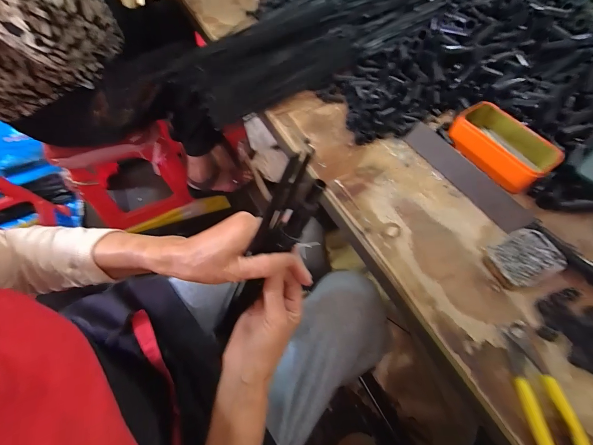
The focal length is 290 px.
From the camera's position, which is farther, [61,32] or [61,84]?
[61,84]

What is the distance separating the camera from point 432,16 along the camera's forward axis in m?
0.567

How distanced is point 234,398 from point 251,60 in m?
0.509

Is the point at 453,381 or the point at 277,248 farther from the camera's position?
the point at 453,381

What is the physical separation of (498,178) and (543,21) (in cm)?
35.8

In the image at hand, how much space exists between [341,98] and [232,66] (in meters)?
0.203

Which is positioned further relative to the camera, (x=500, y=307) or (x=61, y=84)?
(x=61, y=84)

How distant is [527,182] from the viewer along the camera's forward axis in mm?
415

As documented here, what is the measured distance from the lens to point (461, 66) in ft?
1.687

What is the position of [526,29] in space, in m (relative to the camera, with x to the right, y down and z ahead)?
(0.434, -0.364, 0.540)

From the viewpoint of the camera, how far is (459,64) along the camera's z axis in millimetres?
515

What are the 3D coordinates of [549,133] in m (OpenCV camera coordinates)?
(0.381, -0.134, 0.431)

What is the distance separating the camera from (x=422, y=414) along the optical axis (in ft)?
2.754

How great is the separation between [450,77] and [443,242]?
1.041 ft

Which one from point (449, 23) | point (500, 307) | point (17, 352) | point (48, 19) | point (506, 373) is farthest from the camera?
point (449, 23)

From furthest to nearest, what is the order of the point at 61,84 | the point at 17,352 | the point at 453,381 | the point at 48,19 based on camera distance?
the point at 453,381
the point at 61,84
the point at 48,19
the point at 17,352

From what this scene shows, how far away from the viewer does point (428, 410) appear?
83.0cm

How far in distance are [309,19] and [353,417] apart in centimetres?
110.5

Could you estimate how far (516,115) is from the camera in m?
0.453

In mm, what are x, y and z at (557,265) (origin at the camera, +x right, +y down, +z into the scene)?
(332, 55, 364)

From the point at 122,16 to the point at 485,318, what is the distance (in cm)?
106.4

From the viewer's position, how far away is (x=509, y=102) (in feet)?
1.519

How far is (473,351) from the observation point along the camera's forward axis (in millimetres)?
332
